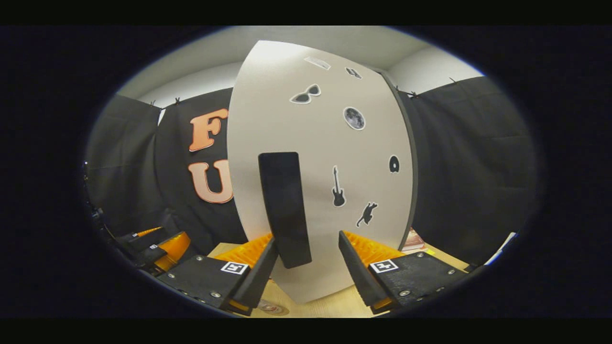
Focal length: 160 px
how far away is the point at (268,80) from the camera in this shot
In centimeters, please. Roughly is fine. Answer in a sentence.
It's 13 cm away.
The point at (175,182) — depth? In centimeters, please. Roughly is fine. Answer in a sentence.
The depth is 67 cm.
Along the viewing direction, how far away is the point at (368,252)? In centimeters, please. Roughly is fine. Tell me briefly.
Maybe 9 cm.
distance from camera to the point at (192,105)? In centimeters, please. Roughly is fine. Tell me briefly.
72 cm or so.
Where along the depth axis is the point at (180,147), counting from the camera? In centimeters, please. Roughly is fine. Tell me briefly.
Somewhere near 70 cm.
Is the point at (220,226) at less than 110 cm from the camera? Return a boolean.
true
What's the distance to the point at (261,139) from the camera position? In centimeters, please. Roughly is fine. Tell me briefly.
Around 13 cm.
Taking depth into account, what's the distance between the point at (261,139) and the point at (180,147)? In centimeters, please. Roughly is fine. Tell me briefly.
About 96 cm.
